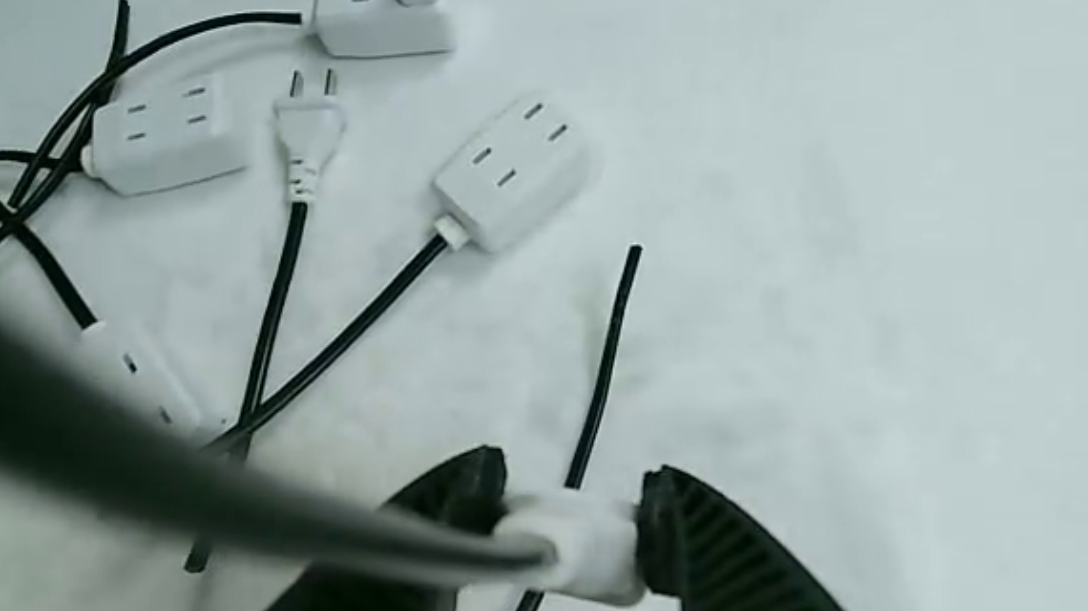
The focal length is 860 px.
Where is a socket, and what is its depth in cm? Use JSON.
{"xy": [386, 8], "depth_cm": 29.2}
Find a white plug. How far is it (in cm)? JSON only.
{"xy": [583, 547], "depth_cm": 12.5}
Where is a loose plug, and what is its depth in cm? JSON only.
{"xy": [302, 125], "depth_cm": 29.4}
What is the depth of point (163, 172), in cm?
29.6
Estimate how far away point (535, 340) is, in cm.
26.8
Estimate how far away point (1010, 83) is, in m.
0.276
